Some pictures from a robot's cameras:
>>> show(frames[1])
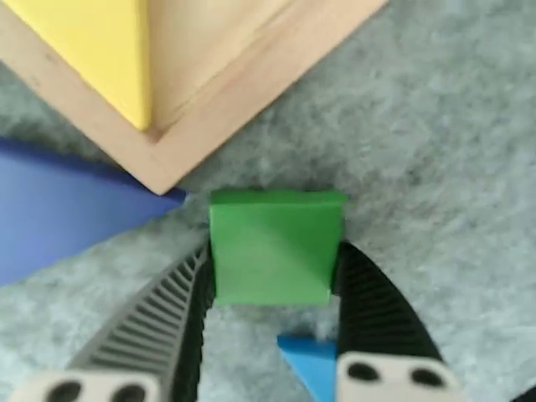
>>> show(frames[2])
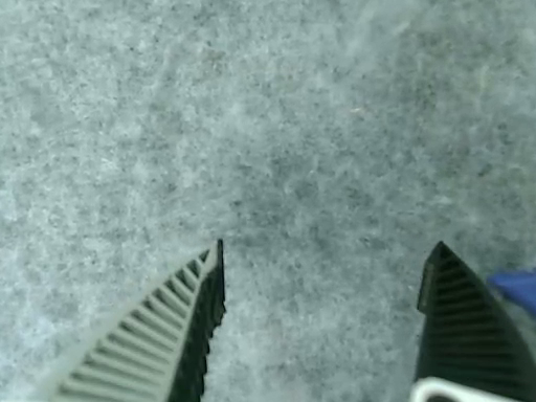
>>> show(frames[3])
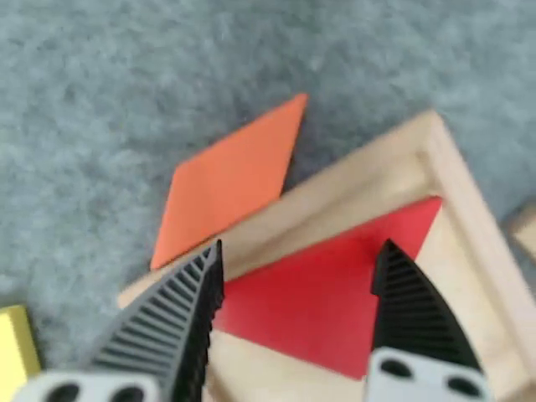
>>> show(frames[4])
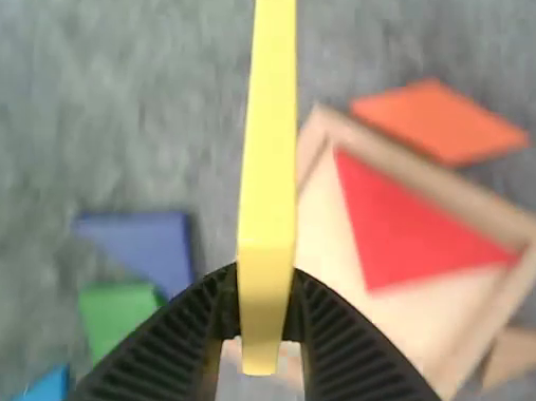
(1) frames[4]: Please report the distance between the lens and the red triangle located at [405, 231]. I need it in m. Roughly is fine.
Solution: 0.20
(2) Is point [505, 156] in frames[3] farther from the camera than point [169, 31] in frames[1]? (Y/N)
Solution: Y
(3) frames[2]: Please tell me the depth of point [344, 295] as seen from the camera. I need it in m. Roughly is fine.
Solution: 0.14
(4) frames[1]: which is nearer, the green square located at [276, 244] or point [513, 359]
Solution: green square located at [276, 244]
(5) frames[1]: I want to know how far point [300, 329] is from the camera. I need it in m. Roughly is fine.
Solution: 0.13
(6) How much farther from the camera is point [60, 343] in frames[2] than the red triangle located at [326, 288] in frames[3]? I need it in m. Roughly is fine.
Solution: 0.02
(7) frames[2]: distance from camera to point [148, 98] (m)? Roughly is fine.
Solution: 0.13
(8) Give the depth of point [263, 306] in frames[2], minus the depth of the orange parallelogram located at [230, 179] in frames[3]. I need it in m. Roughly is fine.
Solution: 0.02
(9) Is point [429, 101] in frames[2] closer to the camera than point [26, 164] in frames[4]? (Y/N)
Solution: Y
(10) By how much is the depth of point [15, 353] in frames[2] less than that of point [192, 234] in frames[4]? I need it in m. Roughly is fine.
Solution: 0.07
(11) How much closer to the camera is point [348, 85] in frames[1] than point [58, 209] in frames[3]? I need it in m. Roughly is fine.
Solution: 0.03
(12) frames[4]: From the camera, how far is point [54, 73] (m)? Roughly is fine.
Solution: 0.21
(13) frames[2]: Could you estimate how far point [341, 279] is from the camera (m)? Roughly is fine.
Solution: 0.14
